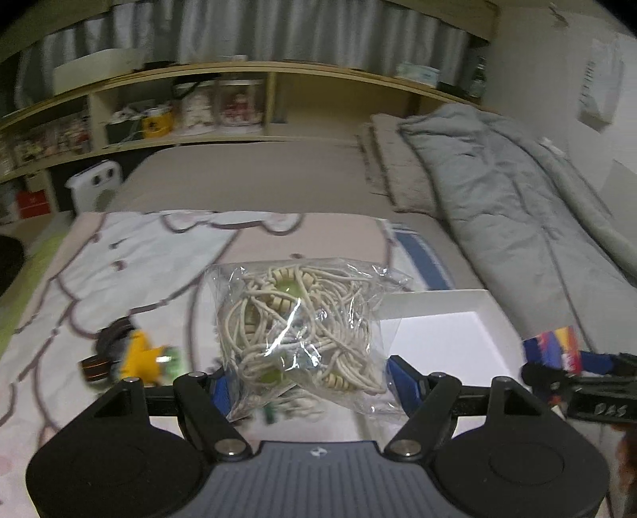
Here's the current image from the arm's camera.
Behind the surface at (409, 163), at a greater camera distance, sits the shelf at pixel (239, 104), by 16.8 cm.
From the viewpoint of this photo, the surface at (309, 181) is 79.7 cm away.
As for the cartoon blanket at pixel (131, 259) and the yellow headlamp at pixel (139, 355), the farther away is the cartoon blanket.
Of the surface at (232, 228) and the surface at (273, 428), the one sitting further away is the surface at (232, 228).
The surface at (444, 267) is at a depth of 56.8 cm.
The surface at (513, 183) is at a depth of 62.5 cm.
